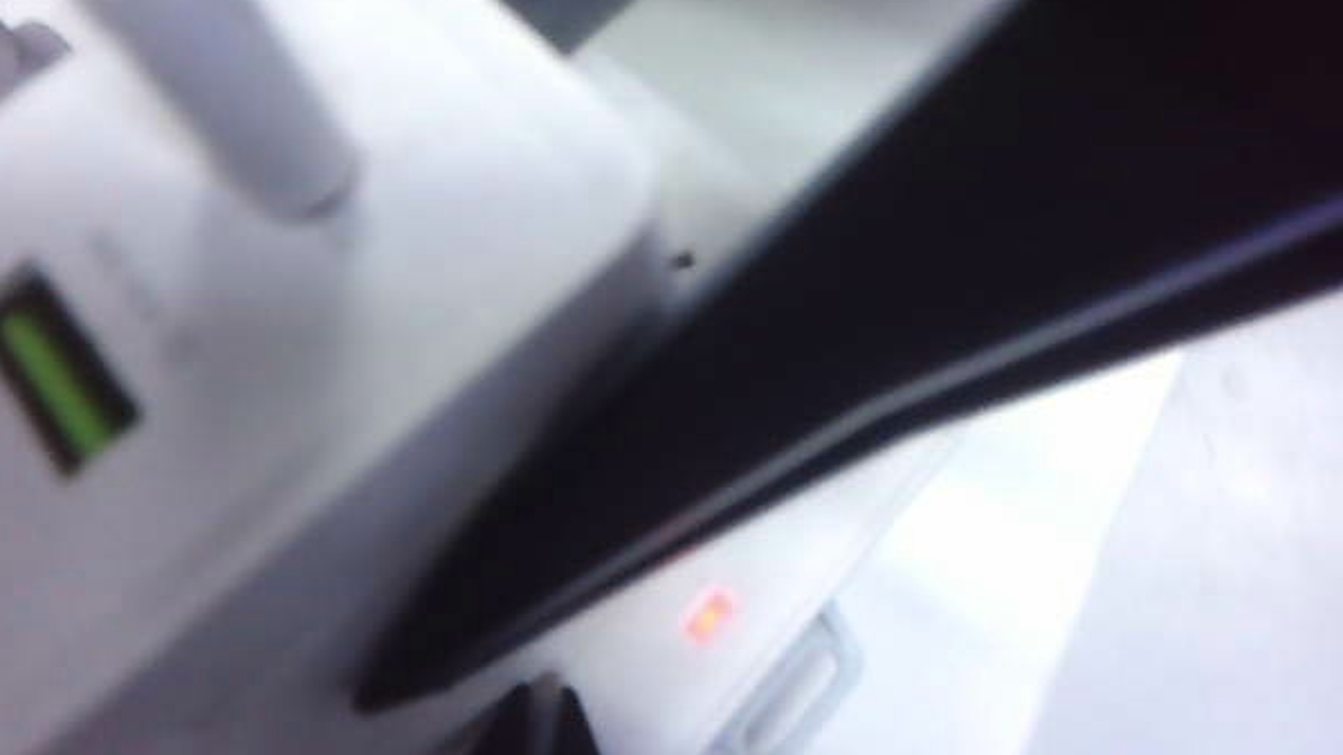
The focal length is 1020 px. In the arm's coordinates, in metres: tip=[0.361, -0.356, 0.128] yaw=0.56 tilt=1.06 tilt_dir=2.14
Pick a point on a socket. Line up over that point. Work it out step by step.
Socket: pixel (791, 699)
Where the gripper would land: (543, 701)
Offset right in the picture ≈ 0.029 m
Offset up in the picture ≈ 0.008 m
Picture right, in the arm's axes = (cos(yaw), sin(yaw)) = (cos(0.56), sin(0.56)) = (0.847, 0.531)
Picture up, in the arm's axes = (-sin(yaw), cos(yaw)) = (-0.531, 0.847)
Move = offset right × picture right + offset up × picture up = 0.029 × (0.847, 0.531) + 0.008 × (-0.531, 0.847) = (0.020, 0.022) m
Goal = tip + move = (0.361, -0.356) + (0.020, 0.022) = (0.381, -0.334) m
Distance to move = √(0.020² + 0.022²) = 0.030 m
Lined up already (within 0.02 m)? 0.030 ≥ 0.02, so no
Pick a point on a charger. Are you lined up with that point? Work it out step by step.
Charger: pixel (245, 383)
Where the gripper would land: (543, 701)
Offset right in the picture ≈ -0.012 m
Offset up in the picture ≈ 0.006 m
Picture right, in the arm's axes = (cos(yaw), sin(yaw)) = (cos(0.56), sin(0.56)) = (0.847, 0.531)
Picture up, in the arm's axes = (-sin(yaw), cos(yaw)) = (-0.531, 0.847)
Move = offset right × picture right + offset up × picture up = -0.012 × (0.847, 0.531) + 0.006 × (-0.531, 0.847) = (-0.013, -0.001) m
Goal = tip + move = (0.361, -0.356) + (-0.013, -0.001) = (0.348, -0.357) m
Distance to move = √((-0.013)² + (-0.001)²) = 0.013 m
Lined up (within 0.02 m)? 0.013 < 0.02, so yes
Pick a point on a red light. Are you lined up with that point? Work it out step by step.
Red light: pixel (708, 614)
Where the gripper would land: (543, 701)
Offset right in the picture ≈ 0.017 m
Offset up in the picture ≈ 0.015 m
Picture right, in the arm's axes = (cos(yaw), sin(yaw)) = (cos(0.56), sin(0.56)) = (0.847, 0.531)
Picture up, in the arm's axes = (-sin(yaw), cos(yaw)) = (-0.531, 0.847)
Move = offset right × picture right + offset up × picture up = 0.017 × (0.847, 0.531) + 0.015 × (-0.531, 0.847) = (0.006, 0.022) m
Goal = tip + move = (0.361, -0.356) + (0.006, 0.022) = (0.367, -0.334) m
Distance to move = √(0.006² + 0.022²) = 0.023 m
Lined up (within 0.02 m)? 0.023 ≥ 0.02, so no
